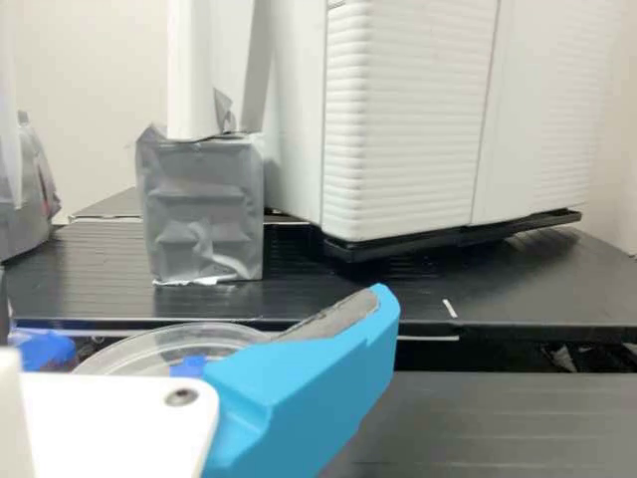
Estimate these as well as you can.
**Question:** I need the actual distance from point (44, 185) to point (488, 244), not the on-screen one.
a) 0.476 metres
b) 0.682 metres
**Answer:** a

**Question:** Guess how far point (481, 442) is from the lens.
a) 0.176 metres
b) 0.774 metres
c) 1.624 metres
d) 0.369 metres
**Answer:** a

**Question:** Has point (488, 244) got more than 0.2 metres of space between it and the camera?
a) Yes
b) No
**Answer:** a

